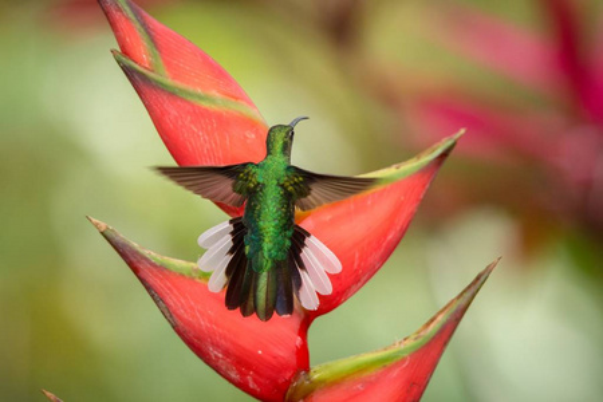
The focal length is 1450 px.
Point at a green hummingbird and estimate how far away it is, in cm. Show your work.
Location: (267, 229)
Edge pixels: (270, 130), (270, 318)
Size in the image = 318 - 130 = 188 px
Actual size ≈ 9.8 cm
Depth = focal length · actual size / size in the image = 1450 · 9.8 / 188 = 75.6 cm
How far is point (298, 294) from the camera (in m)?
0.74
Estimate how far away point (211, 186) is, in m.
0.75
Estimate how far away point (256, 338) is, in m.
0.74
